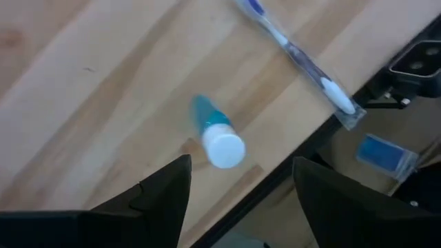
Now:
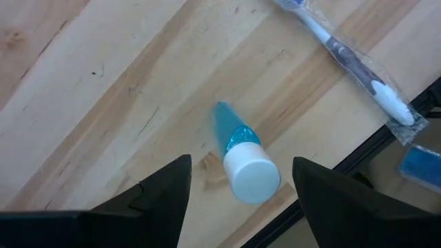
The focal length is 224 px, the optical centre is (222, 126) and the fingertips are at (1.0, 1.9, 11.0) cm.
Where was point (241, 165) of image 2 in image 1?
[214, 139]
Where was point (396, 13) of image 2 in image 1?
[338, 24]
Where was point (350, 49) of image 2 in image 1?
[303, 52]
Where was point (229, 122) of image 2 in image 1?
[207, 110]
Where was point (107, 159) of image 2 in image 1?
[99, 145]
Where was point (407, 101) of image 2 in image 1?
[349, 95]
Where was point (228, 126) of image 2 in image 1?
[206, 114]
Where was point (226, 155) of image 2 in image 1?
[203, 134]
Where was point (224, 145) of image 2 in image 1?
[202, 127]
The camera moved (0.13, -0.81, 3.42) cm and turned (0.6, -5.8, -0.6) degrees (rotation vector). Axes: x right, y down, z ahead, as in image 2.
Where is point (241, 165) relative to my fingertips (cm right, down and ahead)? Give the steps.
In image 1: (214, 139)
Lens distortion: small
With the camera's turn undone = (214, 139) rotated by (-0.6, 5.8, 0.6) degrees = (237, 141)
Shift in y = 141 - 165 = -24 px
Pixels from centre = 141 - 126 = 15 px
Depth = (focal length * move down - pixels from centre * move ahead) / shift = (224 * (-0.81) - 15 * 3.42) / (-24) = (-181.44 - 51.3) / (-24) = -232.74 / (-24) = 9.7 cm
Right of the camera = (x - centre x) * depth / focal length = (241 - 222) * 9.7 / 224 = 0.8 cm
Down from the camera = (y - centre y) * depth / focal length = (165 - 126) * 9.7 / 224 = 1.7 cm
From the fingertips = (right, down, depth) - fingertips = (0.8, 1.7, 9.7) - (1.0, 1.9, 11.0) = (-0.2, -0.2, -1.3) cm
Between the fingers? yes
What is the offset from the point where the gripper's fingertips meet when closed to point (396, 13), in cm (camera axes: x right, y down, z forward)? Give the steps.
In image 1: (338, 24)
Lens distortion: small
With the camera's turn undone = (338, 24) rotated by (-0.6, 5.8, 0.6) degrees = (369, 22)
Shift in x = 369 - 396 = -27 px
Pixels from centre = 369 - 222 = 147 px
Depth = (focal length * move right - pixels from centre * move ahead) / shift = (224 * 0.13 - 147 * 3.42) / (-27) = (29.12 - 502.74) / (-27) = -473.62 / (-27) = 17.5 cm
Right of the camera ~ 13.8 cm
Down from the camera ~ -8.9 cm
From the fingertips = (right, down, depth) - fingertips = (13.8, -8.9, 17.5) - (1.0, 1.9, 11.0) = (12.8, -10.8, 6.5) cm
Between the fingers? no
